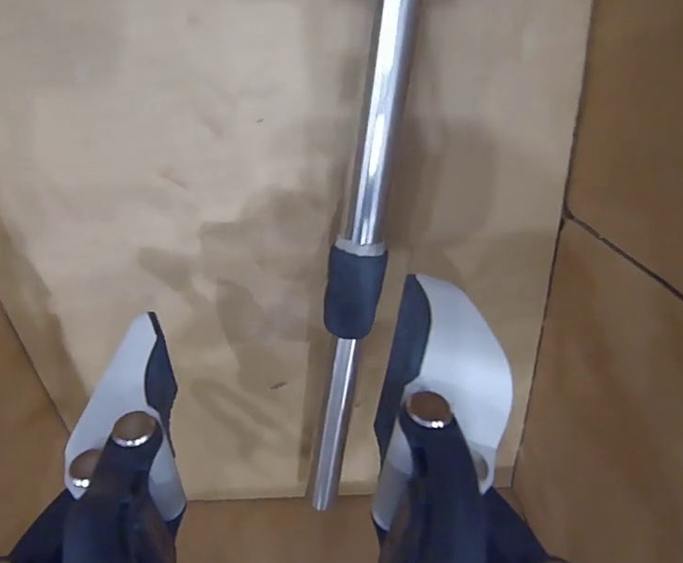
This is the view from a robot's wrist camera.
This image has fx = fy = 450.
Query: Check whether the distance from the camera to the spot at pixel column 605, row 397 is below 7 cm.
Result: No
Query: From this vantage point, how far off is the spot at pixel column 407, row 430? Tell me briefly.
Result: It's about 8.2 cm away.
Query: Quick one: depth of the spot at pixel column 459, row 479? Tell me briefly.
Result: Roughly 7.5 cm.
